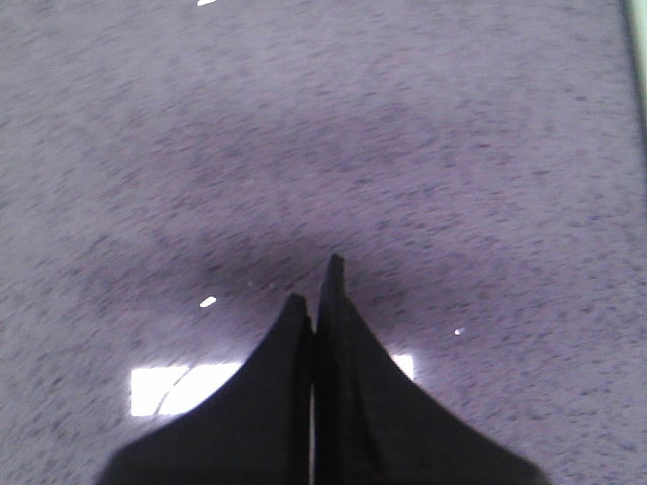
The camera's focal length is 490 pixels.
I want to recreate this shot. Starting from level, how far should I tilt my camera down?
About 84 deg.
